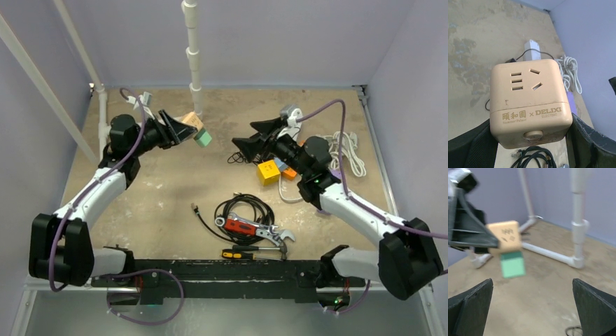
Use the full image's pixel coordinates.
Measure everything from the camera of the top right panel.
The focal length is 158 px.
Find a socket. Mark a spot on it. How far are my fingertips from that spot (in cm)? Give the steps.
Where the fingertips would meet: at (535, 115), depth ~ 14.8 cm
Socket: at (529, 99), depth ~ 10.8 cm
Forward = object depth - fingertip depth = 10.8 - 14.8 = -4.0 cm
Right of the fingertips ~ -0.2 cm
Down from the fingertips ~ -1.8 cm
Straight-line distance = sqrt(forward**2 + right**2 + down**2) = sqrt((-4.0)**2 + (-0.2)**2 + (-1.8)**2) = 4.4 cm
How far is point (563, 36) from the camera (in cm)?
86.1
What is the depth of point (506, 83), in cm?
11.4
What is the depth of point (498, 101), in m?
0.11
